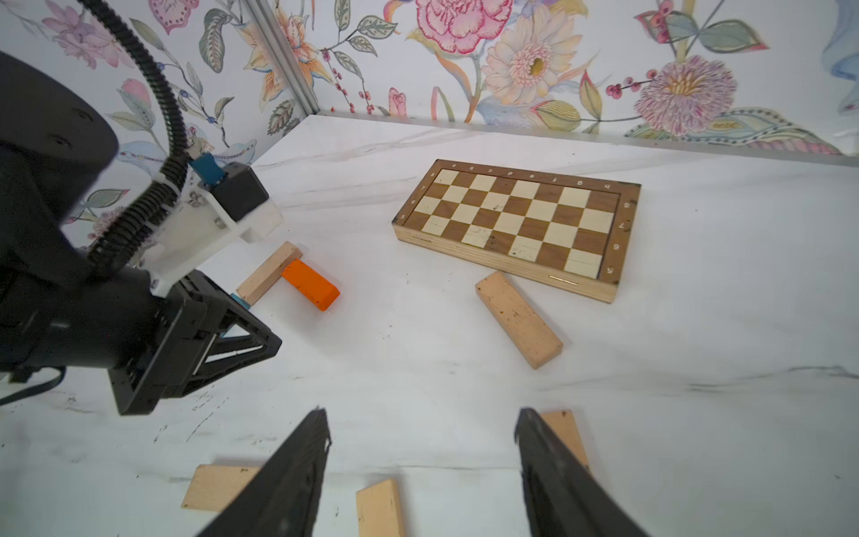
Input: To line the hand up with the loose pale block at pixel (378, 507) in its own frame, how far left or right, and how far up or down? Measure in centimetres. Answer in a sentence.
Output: The alignment correction needed for the loose pale block at pixel (378, 507) in the gripper's frame is 3.0 cm left and 15.6 cm down.
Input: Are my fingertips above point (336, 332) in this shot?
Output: No.
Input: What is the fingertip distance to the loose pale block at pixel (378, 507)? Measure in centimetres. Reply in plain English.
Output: Straight-line range from the fingertips to the loose pale block at pixel (378, 507): 16.8 cm.
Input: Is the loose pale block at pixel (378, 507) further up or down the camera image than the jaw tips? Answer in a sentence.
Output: The loose pale block at pixel (378, 507) is further down in the camera image.
